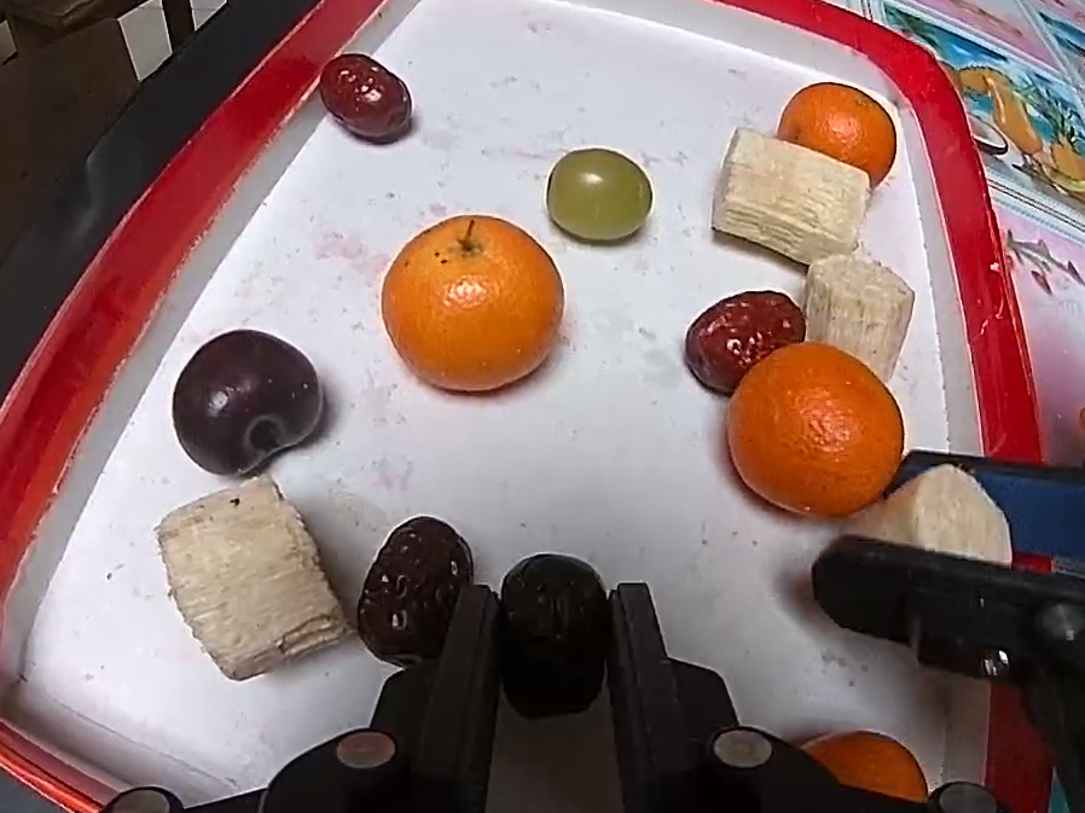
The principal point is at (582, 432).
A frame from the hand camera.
Find the red date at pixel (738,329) in the camera frame (x forward, y right, z down) and report its coordinates in centimeters.
(16.1, 4.2, -1.9)
